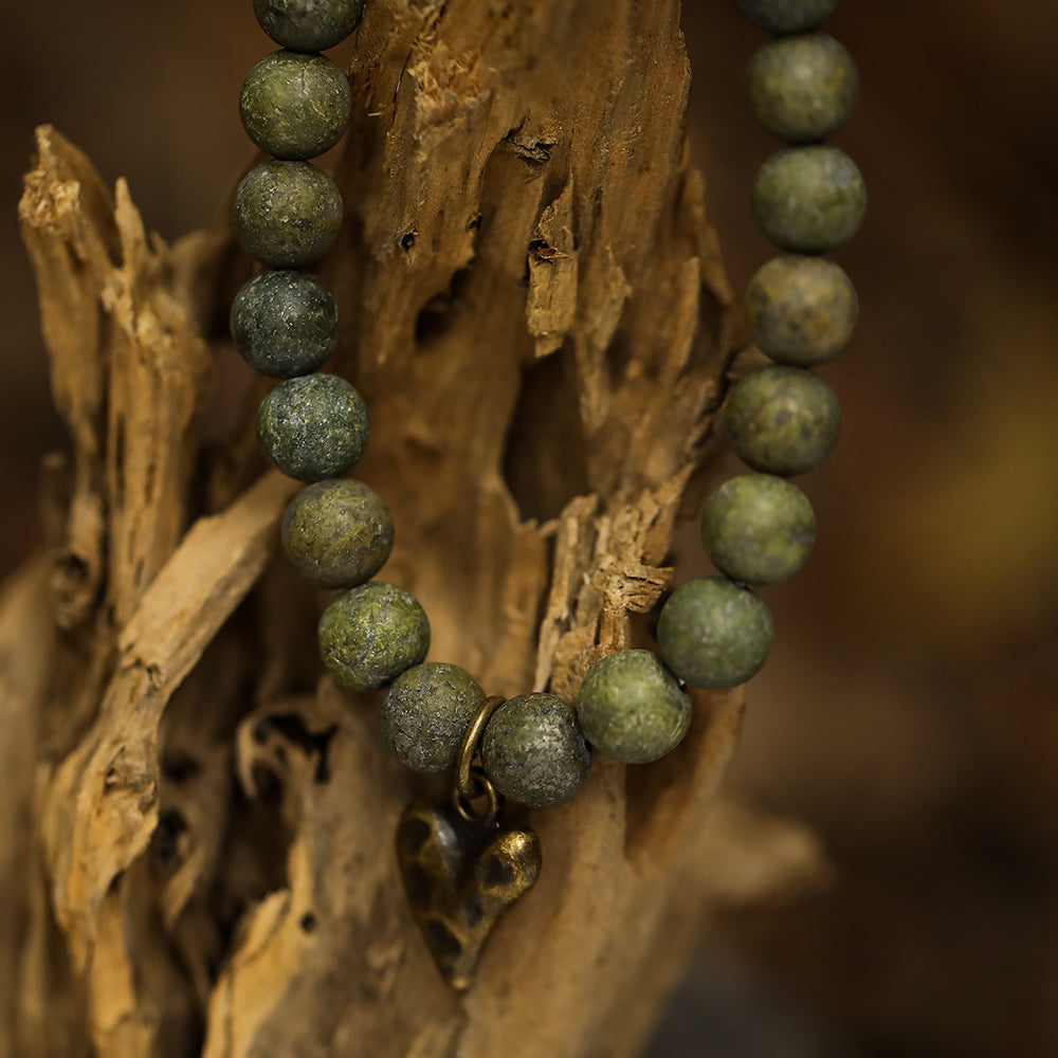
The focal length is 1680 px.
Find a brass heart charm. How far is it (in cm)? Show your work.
Location: (460, 881)
Opposite edges: (452, 807), (467, 987)
Size in pixels = √((467 - 452)² + (987 - 807)²) = 181 px
Real size ≈ 1.3 cm
Distance = focal length · real size / size in pixels = 1680 · 1.3 / 181 = 12.1 cm
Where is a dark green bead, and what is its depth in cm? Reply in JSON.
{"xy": [714, 633], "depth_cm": 11.4}
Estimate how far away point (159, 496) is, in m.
0.133
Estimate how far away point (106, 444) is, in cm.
14.0
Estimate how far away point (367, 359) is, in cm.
12.9
